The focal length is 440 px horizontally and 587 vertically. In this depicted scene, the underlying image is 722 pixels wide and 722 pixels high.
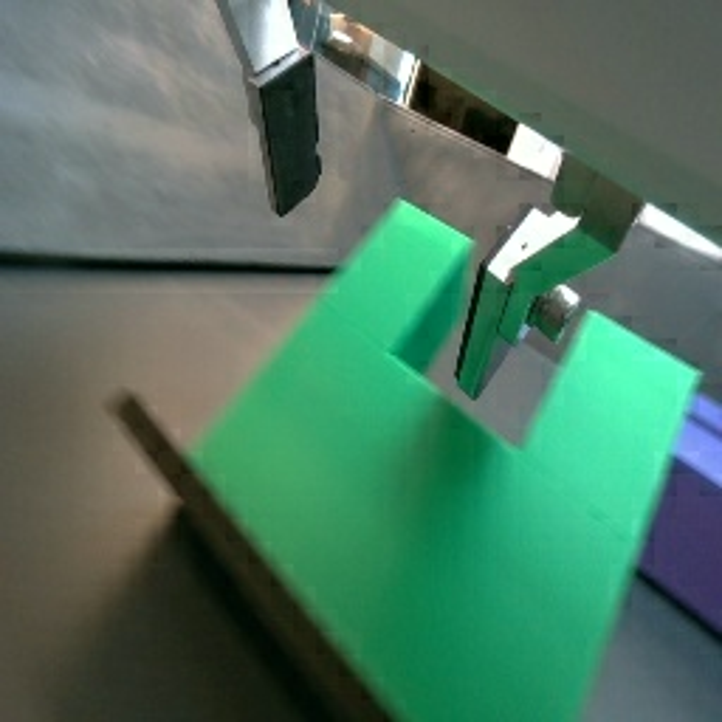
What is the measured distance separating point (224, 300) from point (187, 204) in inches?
2.47

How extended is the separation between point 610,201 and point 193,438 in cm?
15.5

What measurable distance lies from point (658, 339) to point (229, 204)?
0.456 meters

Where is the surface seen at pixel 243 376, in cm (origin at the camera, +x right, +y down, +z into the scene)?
(-5.7, 0.6, 23.0)

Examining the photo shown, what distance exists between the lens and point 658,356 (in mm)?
121

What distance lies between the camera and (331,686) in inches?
3.24

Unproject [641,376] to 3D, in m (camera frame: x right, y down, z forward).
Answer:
(0.078, 0.003, 0.118)

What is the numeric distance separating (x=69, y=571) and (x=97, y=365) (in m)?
0.089

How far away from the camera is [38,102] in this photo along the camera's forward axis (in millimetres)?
242

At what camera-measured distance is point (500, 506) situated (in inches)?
4.13

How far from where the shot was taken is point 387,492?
109 mm

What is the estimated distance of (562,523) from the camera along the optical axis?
10.2 cm

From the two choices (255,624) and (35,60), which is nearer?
(255,624)

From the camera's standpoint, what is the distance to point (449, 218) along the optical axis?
22.73 inches

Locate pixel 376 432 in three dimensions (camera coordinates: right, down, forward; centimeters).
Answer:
(0.6, 1.4, 11.7)

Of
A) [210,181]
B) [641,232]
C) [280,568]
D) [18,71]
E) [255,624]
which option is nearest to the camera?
[280,568]

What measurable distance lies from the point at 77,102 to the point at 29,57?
0.084 ft

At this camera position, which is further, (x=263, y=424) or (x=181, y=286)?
(x=181, y=286)

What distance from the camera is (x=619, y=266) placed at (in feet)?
1.606

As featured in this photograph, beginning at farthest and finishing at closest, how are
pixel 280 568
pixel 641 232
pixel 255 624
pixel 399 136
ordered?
pixel 399 136 → pixel 641 232 → pixel 255 624 → pixel 280 568

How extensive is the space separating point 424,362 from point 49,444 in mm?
131

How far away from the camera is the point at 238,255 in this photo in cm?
33.7

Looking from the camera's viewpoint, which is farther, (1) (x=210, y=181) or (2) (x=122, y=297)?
(1) (x=210, y=181)
